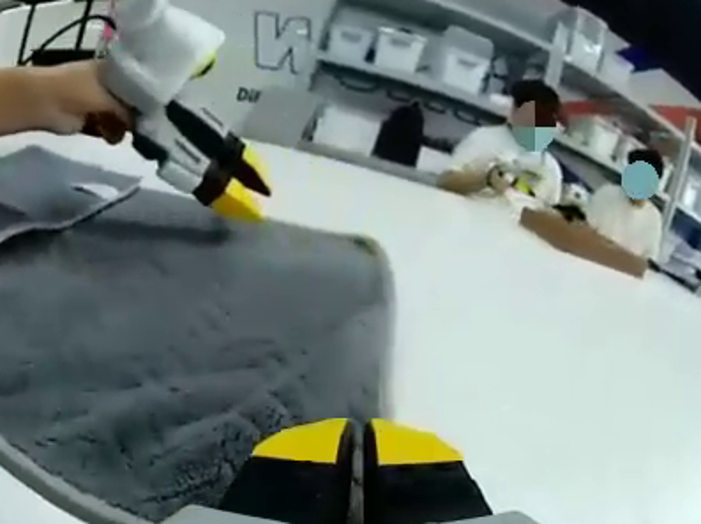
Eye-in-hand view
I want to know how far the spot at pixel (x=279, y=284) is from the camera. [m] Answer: about 0.260 m
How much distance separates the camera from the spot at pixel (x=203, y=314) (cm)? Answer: about 19.8 cm
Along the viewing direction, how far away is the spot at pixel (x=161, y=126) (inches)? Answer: about 9.2 in
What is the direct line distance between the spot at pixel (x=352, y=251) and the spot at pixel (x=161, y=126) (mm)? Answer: about 210 mm
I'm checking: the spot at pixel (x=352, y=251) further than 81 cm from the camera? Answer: no
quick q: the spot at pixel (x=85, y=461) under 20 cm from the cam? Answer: yes
